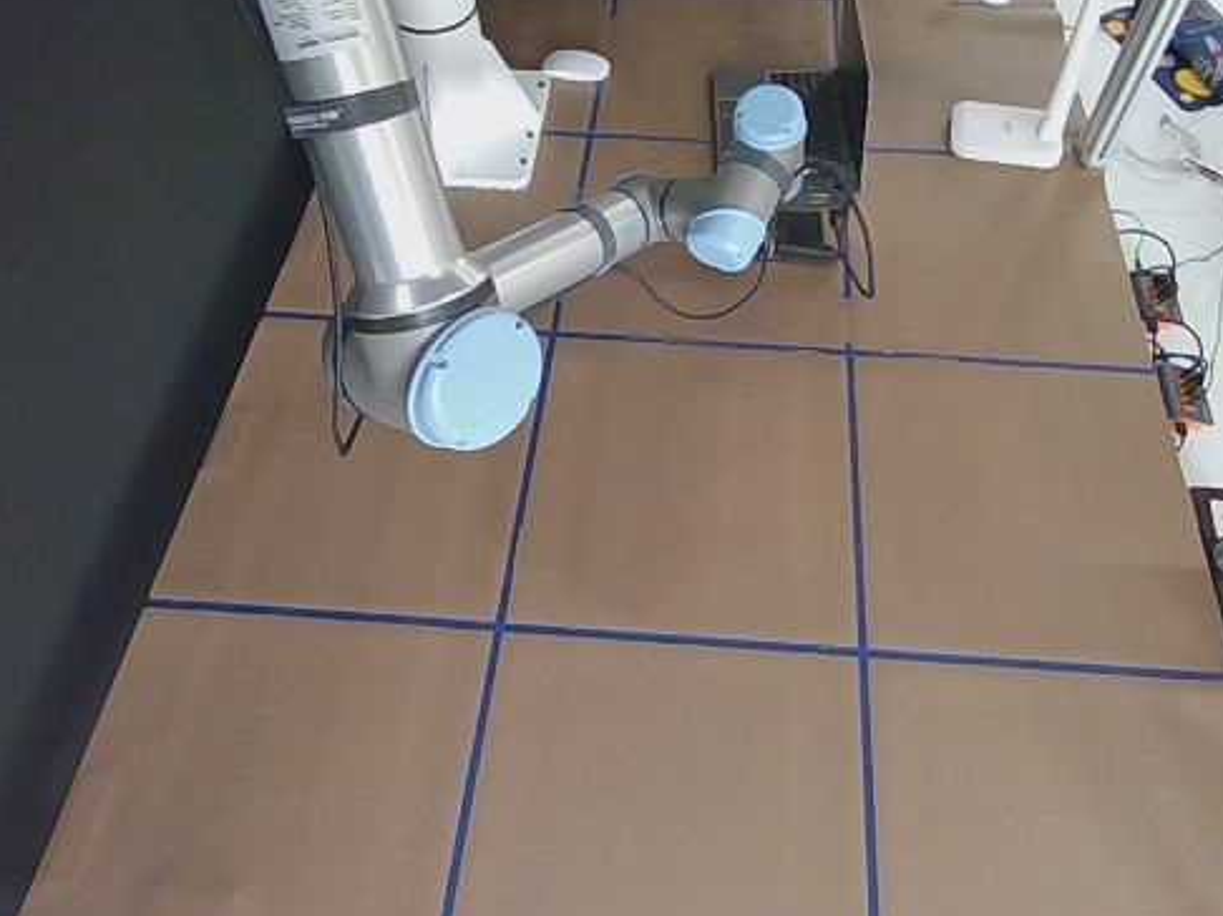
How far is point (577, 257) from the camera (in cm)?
97.1
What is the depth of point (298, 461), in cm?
114.5
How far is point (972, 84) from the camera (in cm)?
156.5
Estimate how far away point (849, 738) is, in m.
0.957
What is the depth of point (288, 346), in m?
1.235
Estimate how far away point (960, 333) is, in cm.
126.1
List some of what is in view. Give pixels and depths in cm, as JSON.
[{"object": "white computer mouse", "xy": [569, 64], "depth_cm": 155.5}, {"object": "metal reacher grabber stick", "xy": [1173, 147], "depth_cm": 162.2}, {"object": "blue space pattern pouch", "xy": [1206, 61], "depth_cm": 172.0}]
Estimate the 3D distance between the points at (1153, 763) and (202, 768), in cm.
96.4
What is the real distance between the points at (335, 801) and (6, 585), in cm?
40.2
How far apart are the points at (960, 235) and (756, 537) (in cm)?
57.7
